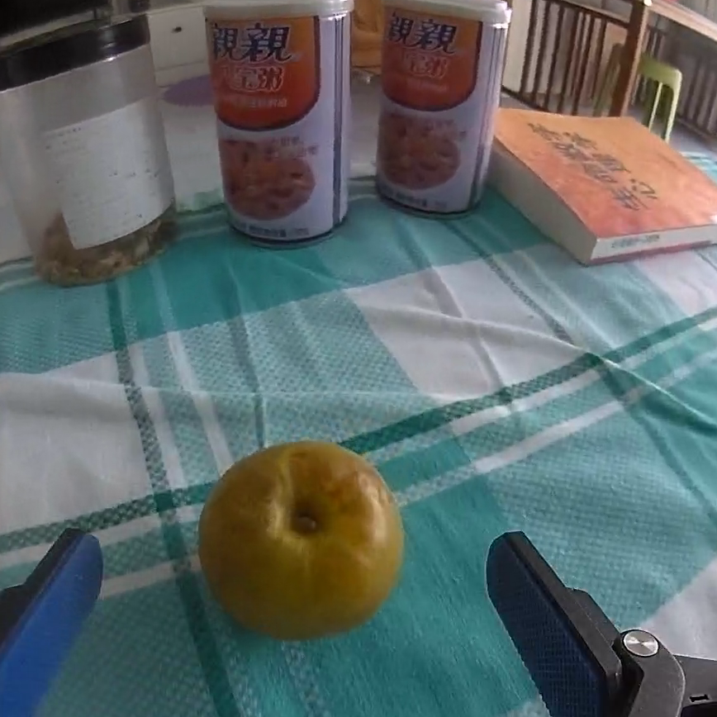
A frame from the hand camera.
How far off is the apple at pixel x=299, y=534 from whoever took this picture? Roughly 10.2 cm from the viewpoint.
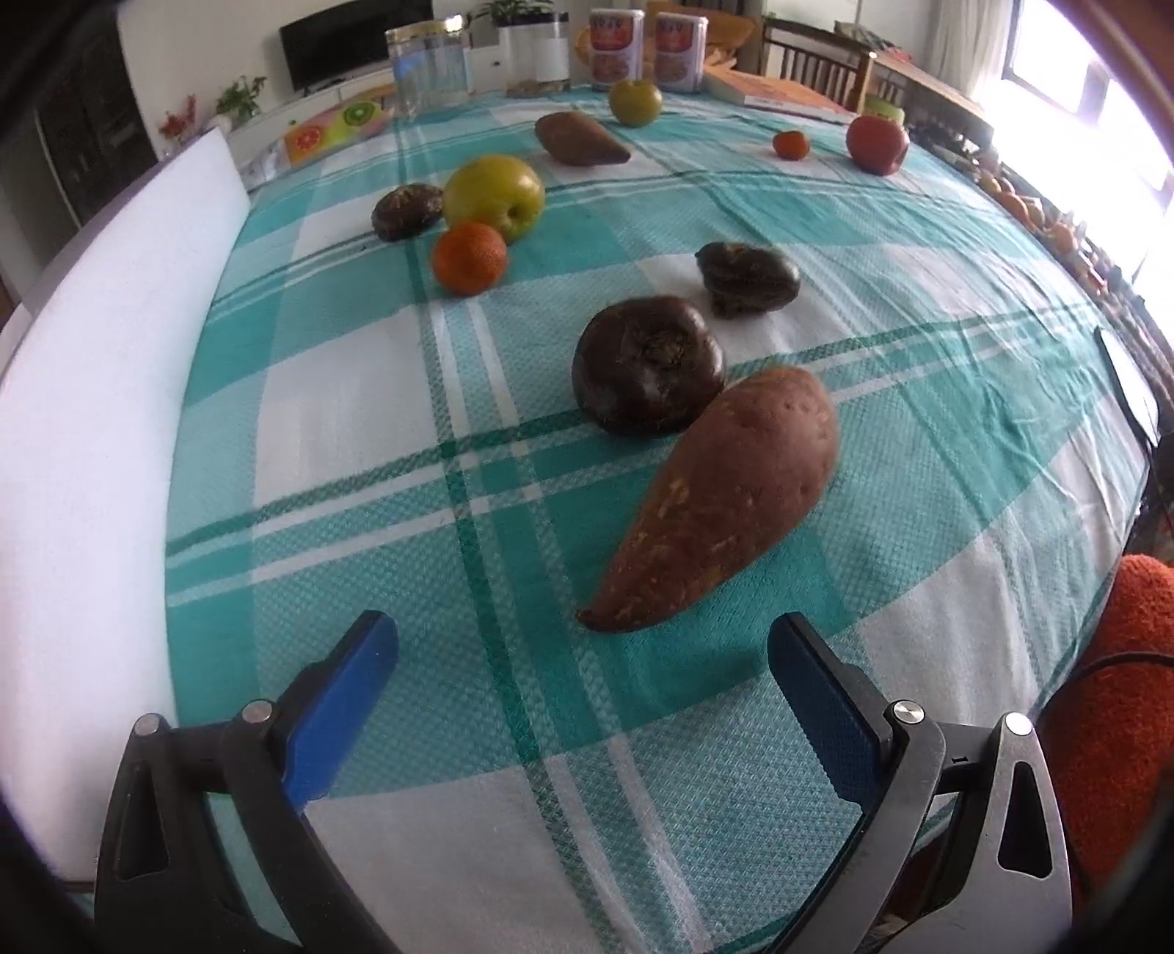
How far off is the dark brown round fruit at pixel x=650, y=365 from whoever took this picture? Roughly 12.7 cm from the viewpoint.
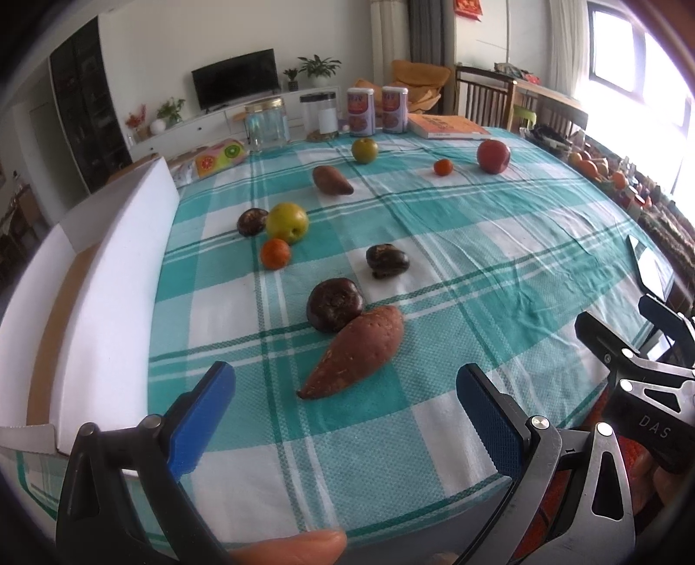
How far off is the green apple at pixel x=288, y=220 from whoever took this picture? Roughly 27.9 cm from the viewpoint.
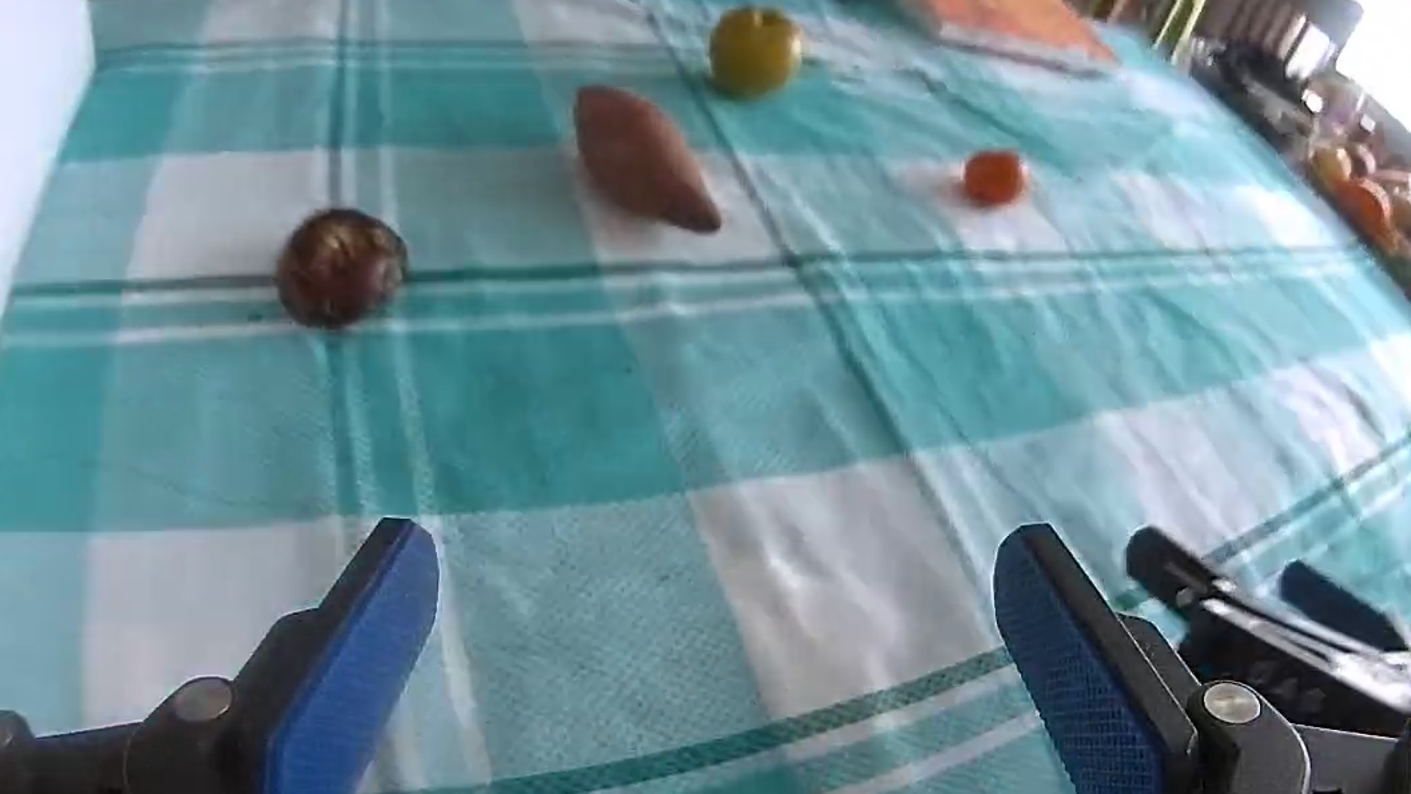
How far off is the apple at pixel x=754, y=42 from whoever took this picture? Roughly 39.9 cm from the viewpoint.
